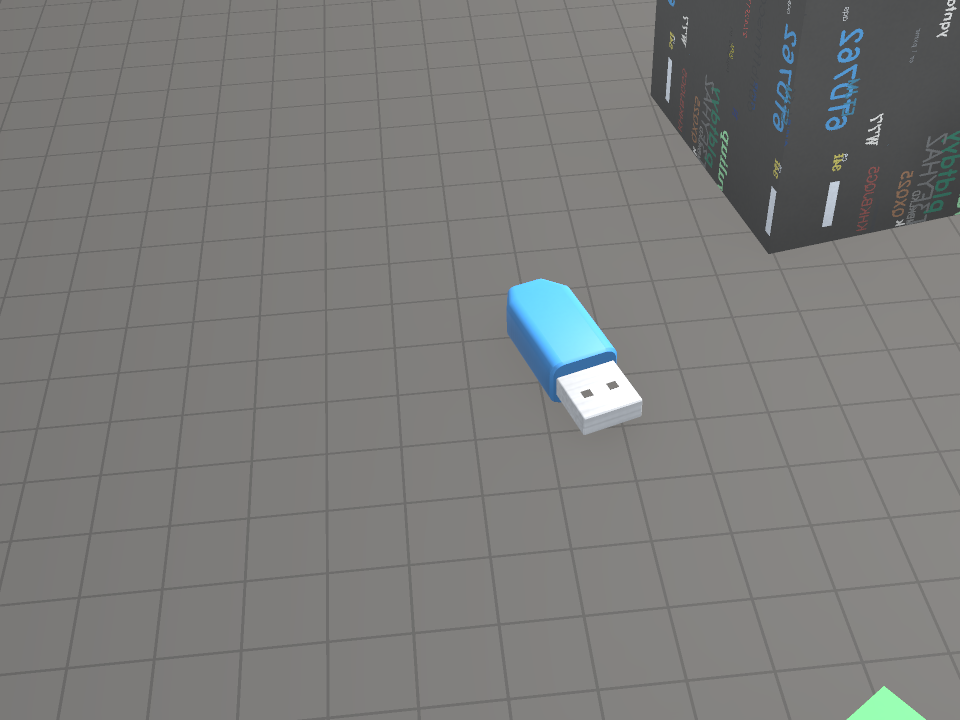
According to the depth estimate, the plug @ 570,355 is 233 millimetres from the camera.
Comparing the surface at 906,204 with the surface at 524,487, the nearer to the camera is the surface at 524,487.
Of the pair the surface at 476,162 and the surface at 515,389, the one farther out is the surface at 476,162.
